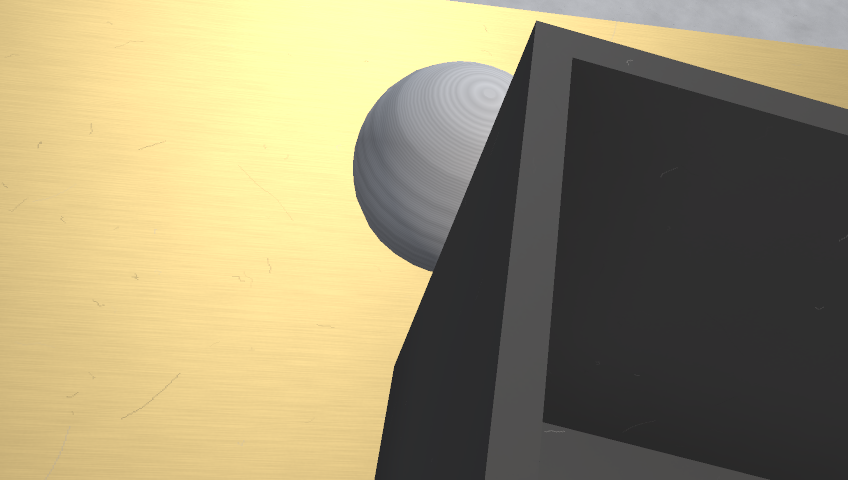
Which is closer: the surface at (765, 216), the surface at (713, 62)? the surface at (765, 216)
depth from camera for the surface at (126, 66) ~15.7 in
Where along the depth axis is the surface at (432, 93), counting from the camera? ~13.6 in
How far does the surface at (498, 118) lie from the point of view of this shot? ~11.1 in
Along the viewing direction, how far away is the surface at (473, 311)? ~9.7 in
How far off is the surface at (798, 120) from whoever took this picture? ~10.5 in
